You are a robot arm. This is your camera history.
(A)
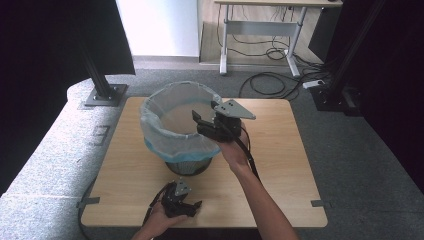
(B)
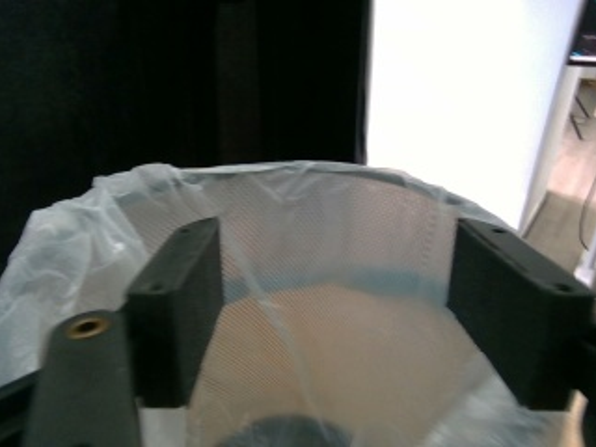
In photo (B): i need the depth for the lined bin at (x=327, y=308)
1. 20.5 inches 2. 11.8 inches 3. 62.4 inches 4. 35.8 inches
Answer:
2
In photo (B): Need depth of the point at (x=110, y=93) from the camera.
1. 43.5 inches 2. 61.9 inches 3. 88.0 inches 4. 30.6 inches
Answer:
1
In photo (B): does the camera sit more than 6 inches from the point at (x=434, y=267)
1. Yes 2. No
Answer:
1
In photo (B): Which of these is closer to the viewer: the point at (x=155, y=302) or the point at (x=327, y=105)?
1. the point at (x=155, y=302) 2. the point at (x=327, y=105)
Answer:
1
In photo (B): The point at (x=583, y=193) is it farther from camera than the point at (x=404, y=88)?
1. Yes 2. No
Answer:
1
